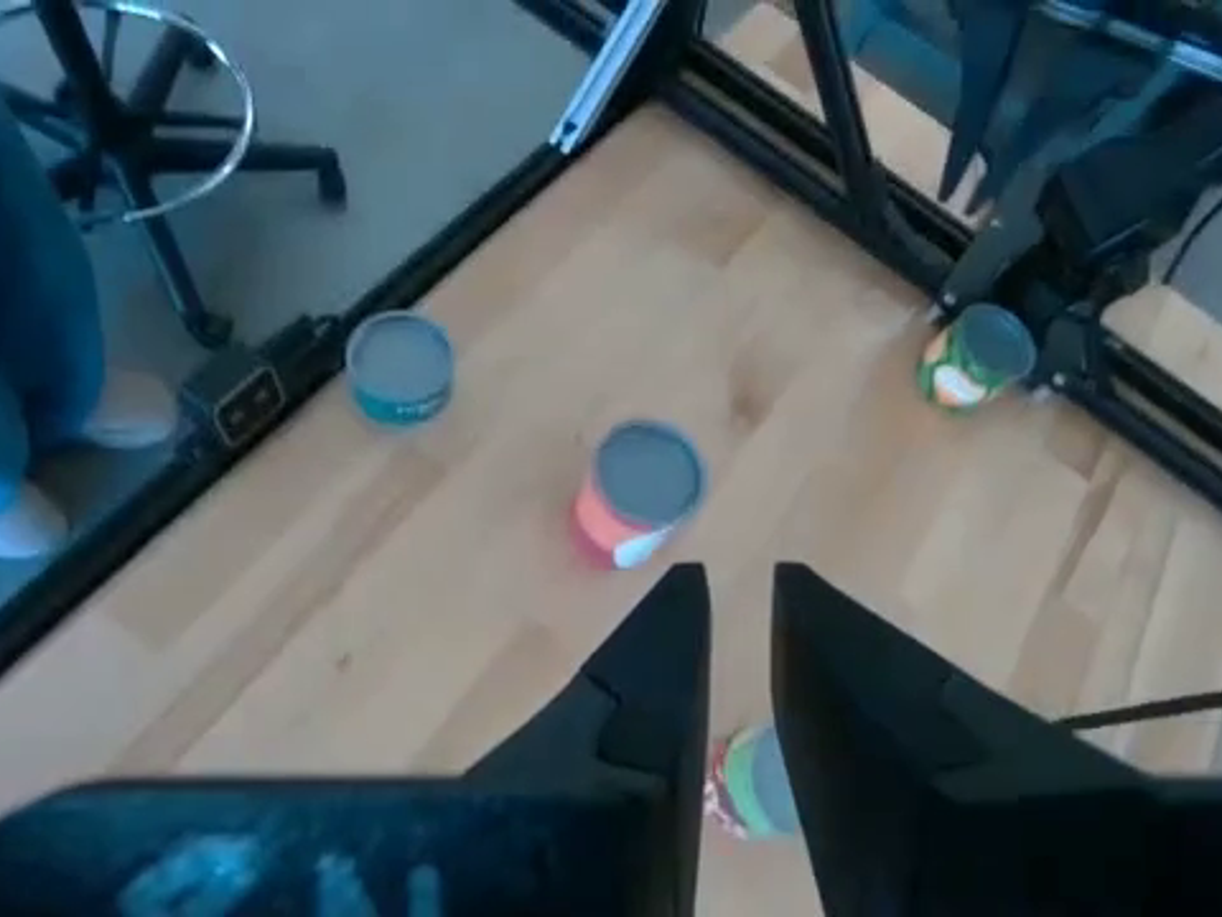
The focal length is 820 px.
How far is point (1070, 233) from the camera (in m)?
0.582
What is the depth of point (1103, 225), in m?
0.556
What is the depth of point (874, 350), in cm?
64.2
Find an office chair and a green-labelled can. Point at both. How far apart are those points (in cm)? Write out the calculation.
Office chair: at (118, 103), depth ~ 130.6 cm
Green-labelled can: at (976, 357), depth ~ 59.2 cm
Offset across the image ~ 119.5 cm
Depth offset = 130.6 - 59.2 = 71.4 cm
Total distance = sqrt(offset across the image**2 + depth offset**2) = sqrt(119.5**2 + 71.4**2) = 139.2 cm
